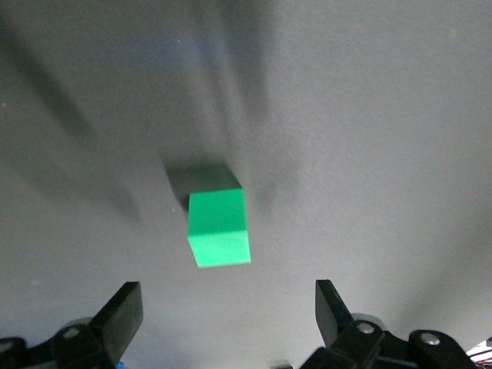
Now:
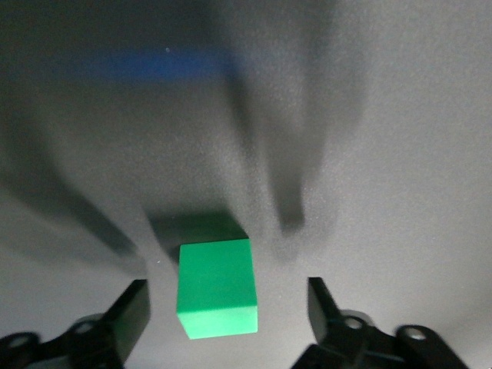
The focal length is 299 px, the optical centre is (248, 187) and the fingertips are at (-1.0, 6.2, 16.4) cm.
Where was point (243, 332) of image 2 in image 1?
[239, 261]
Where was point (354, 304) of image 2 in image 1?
[338, 257]
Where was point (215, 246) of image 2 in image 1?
[216, 194]
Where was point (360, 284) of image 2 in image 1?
[338, 235]
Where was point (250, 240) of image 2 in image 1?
[242, 189]
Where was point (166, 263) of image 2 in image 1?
[179, 210]
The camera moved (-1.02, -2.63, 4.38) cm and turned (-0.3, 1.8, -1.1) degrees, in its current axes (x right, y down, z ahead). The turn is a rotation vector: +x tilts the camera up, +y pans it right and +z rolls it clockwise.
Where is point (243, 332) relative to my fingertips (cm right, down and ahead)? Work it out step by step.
In image 1: (239, 261)
Lens distortion: small
With the camera's turn undone = (239, 261) rotated by (0.3, -1.8, 1.1) degrees = (228, 259)
Parallax in y = 259 - 332 = -73 px
Pixels from centre = 259 - 187 = 72 px
Depth = (focal length * move down - pixels from centre * move ahead) / parallax = (299 * (-2.63) - 72 * 4.38) / (-73) = (-786.37 - 315.36) / (-73) = -1101.73 / (-73) = 15.1 cm
Right of the camera = (x - centre x) * depth / focal length = (243 - 248) * 15.1 / 299 = -0.3 cm
Down from the camera = (y - centre y) * depth / focal length = (332 - 187) * 15.1 / 299 = 7.3 cm
From the fingertips = (right, down, depth) - fingertips = (-0.3, 7.3, 15.1) - (-1.0, 6.2, 16.4) = (0.7, 1.1, -1.3) cm
Between the fingers? maybe
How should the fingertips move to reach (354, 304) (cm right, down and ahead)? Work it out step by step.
In image 1: (338, 257)
Lens distortion: small
With the camera's turn undone = (338, 257) rotated by (0.3, -1.8, 1.1) degrees = (326, 256)
Parallax in y = 256 - 304 = -48 px
Pixels from centre = 256 - 187 = 69 px
Depth = (focal length * move down - pixels from centre * move ahead) / parallax = (299 * (-2.63) - 69 * 4.38) / (-48) = (-786.37 - 302.22) / (-48) = -1088.59 / (-48) = 22.7 cm
Right of the camera = (x - centre x) * depth / focal length = (354 - 248) * 22.7 / 299 = 8.0 cm
Down from the camera = (y - centre y) * depth / focal length = (304 - 187) * 22.7 / 299 = 8.9 cm
From the fingertips = (right, down, depth) - fingertips = (8.0, 8.9, 22.7) - (-1.0, 6.2, 16.4) = (9.0, 2.7, 6.3) cm
Between the fingers? no
